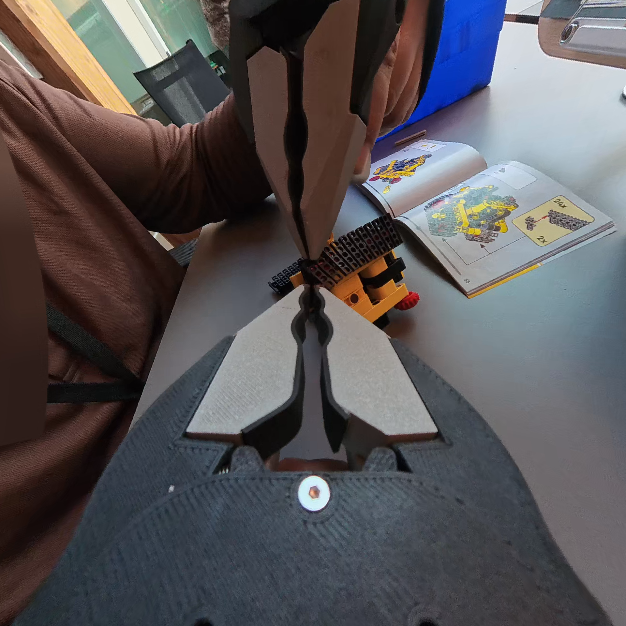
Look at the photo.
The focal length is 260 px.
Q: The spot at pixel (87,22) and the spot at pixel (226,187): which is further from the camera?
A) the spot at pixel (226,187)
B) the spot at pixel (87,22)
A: B) the spot at pixel (87,22)
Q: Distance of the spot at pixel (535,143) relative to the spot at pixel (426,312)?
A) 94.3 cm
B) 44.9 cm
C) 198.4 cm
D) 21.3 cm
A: D) 21.3 cm
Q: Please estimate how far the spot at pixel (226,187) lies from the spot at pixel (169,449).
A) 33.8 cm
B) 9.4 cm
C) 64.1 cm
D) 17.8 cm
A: A) 33.8 cm
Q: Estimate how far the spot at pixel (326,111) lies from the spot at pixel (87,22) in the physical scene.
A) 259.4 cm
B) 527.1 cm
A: B) 527.1 cm
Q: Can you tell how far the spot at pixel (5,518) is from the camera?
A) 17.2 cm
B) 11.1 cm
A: A) 17.2 cm
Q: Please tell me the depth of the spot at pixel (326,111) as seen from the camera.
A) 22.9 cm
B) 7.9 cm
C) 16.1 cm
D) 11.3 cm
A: D) 11.3 cm
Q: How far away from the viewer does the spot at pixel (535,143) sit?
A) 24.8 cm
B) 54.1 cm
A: A) 24.8 cm
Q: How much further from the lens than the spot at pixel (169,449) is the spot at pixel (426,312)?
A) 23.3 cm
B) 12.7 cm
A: B) 12.7 cm
